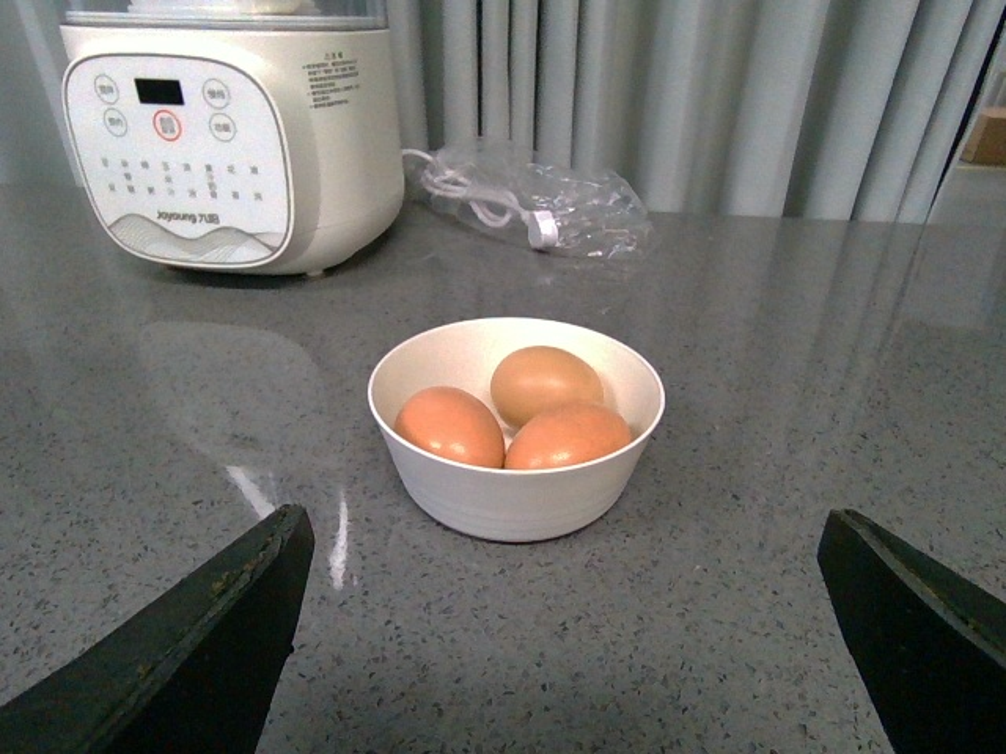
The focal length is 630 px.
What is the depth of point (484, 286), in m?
0.466
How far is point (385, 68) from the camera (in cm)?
47.4
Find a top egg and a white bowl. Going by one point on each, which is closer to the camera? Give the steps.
Top egg: pixel (539, 377), depth ≈ 27.2 cm
White bowl: pixel (491, 503), depth ≈ 21.7 cm
Depths: 21.7 < 27.2
Answer: white bowl
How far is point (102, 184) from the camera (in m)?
0.412
